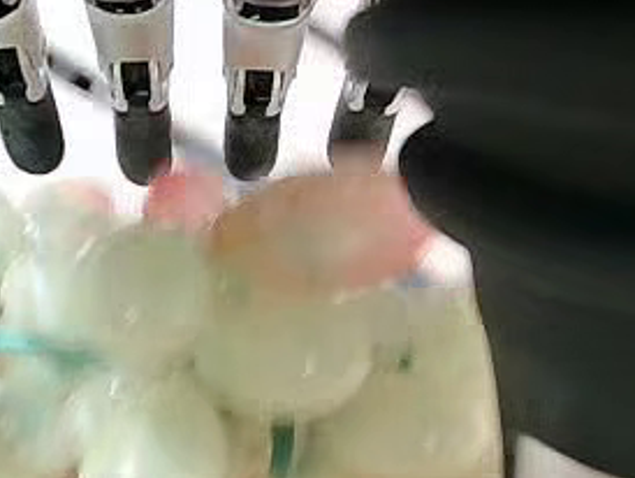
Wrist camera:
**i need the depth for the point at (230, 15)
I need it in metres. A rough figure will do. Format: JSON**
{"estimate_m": 0.14}

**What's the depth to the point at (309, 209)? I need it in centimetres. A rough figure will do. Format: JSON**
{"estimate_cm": 12}

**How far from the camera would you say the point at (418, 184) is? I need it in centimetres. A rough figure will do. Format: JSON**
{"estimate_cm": 7}

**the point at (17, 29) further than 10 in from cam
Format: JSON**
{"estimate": false}

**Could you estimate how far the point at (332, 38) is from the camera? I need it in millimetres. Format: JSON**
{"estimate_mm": 247}

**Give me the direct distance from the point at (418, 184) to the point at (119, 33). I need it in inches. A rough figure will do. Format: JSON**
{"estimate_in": 3}

